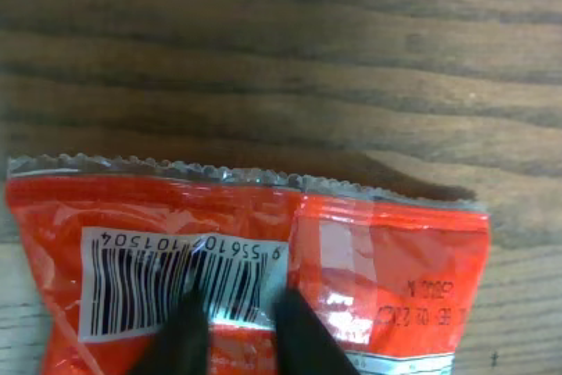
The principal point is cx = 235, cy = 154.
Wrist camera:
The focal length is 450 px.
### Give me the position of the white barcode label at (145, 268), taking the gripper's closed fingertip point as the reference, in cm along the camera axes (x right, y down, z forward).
(-1.8, -1.0, -0.4)

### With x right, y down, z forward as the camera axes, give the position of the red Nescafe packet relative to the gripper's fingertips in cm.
(-1.8, -1.9, -0.4)

